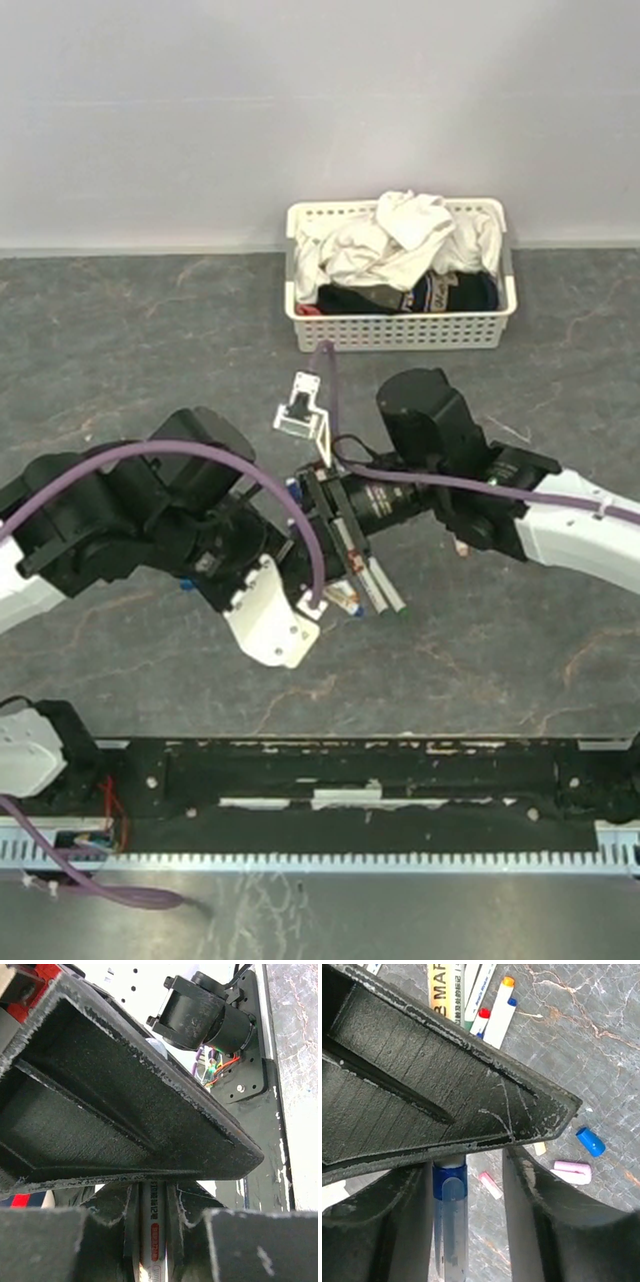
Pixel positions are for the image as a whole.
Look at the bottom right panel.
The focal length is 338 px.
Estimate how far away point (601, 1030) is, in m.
0.313
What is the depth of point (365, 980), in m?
0.086
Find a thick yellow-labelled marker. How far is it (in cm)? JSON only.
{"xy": [438, 965], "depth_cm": 9.4}
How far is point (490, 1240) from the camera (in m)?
0.525
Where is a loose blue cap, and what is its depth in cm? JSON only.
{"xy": [591, 1142], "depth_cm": 35.3}
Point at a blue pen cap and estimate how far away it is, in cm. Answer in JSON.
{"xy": [449, 1195], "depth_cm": 11.3}
